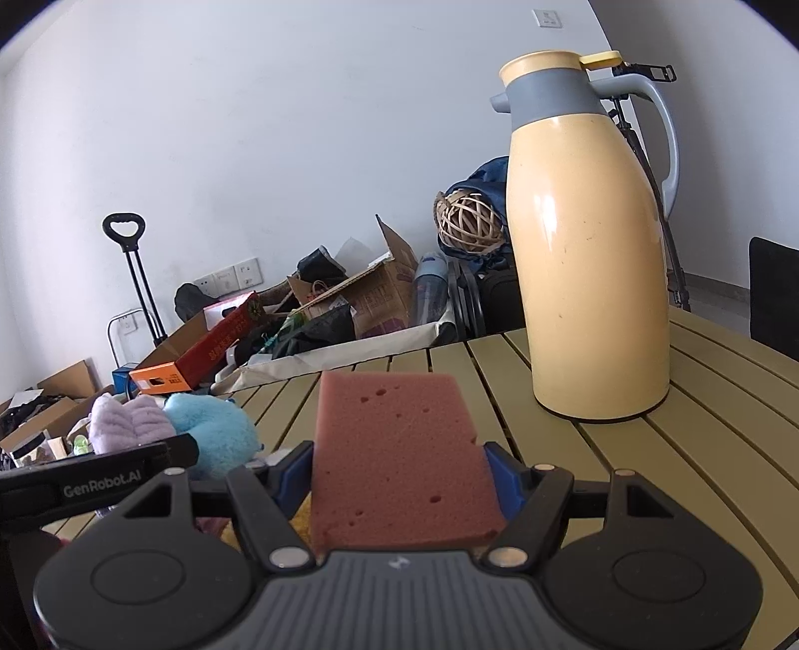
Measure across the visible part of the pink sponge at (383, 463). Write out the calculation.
True span: about 6.0 cm
Edges: (313, 463), (487, 463)
Span in the image = 487 - 313 = 174 px
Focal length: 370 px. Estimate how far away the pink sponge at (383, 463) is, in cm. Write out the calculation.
Distance = focal length * true span / span in the image = 370 * 6.0 / 174 = 12.8 cm
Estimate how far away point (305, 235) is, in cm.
109.1
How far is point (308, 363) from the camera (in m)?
0.638
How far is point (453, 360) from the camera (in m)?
0.513
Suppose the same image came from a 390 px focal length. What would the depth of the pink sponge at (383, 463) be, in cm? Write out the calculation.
Distance = focal length * true span / span in the image = 390 * 6.0 / 174 = 13.4 cm
